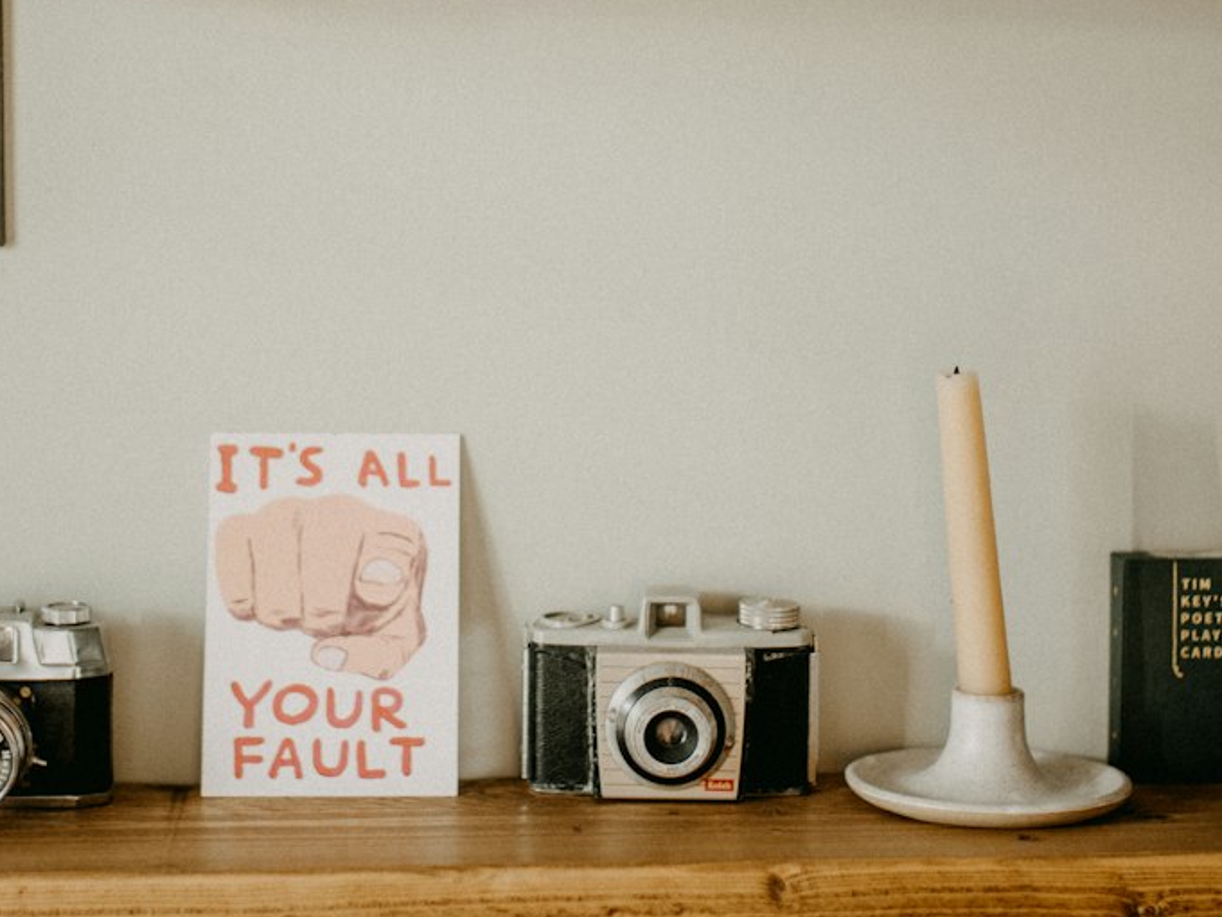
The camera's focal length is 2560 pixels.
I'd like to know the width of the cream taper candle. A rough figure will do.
20 millimetres, roughly.

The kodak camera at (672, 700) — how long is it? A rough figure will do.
I'd say 121 millimetres.

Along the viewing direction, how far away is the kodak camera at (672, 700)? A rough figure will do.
Its depth is about 1053 millimetres.

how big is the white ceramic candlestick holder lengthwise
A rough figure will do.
My estimate is 115 millimetres.

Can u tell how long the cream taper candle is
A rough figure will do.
It comes to about 132 millimetres.

